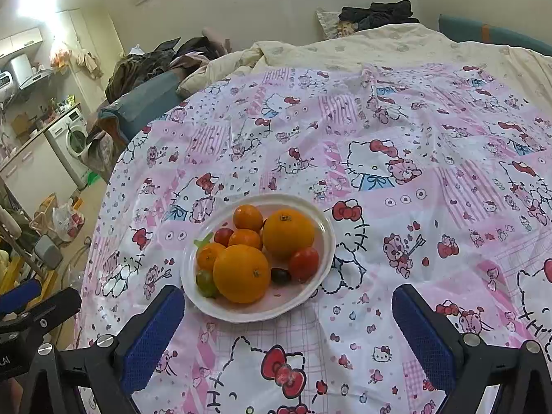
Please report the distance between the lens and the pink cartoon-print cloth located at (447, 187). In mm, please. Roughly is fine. 297
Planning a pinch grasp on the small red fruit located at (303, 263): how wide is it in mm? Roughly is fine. 39
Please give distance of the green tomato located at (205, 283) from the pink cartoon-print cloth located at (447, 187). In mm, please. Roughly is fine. 334
